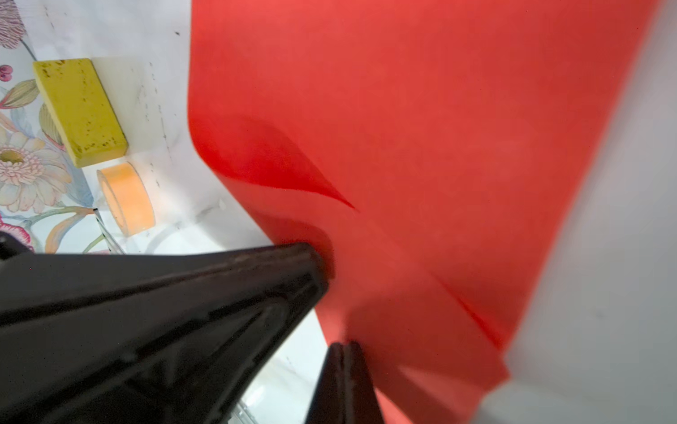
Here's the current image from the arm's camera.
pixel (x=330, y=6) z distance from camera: 6 centimetres
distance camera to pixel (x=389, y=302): 8 centimetres
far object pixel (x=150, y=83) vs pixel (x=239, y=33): pixel (x=150, y=83)
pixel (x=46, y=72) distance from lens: 18 centimetres
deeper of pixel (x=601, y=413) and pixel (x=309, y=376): pixel (x=309, y=376)
